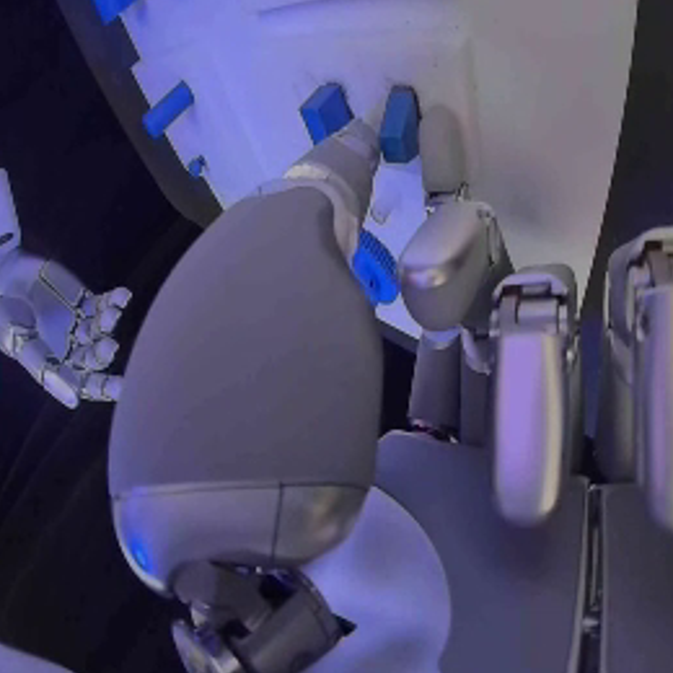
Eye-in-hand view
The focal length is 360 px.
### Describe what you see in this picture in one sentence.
A grey robotic hand reaches toward a white surface holding several blue pieces, with a second robotic hand off to the left against a dark background.

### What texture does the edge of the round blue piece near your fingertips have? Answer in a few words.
Ridged, like gear teeth

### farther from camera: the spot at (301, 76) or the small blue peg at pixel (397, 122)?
the spot at (301, 76)

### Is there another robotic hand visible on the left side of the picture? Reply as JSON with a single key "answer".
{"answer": "yes"}

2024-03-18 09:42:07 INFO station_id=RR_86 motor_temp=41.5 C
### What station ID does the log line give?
The station ID in the log line is RR_86.

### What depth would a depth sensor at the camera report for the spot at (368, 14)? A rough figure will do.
4 in

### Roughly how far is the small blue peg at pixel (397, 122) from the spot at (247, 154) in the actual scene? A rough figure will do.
7 in

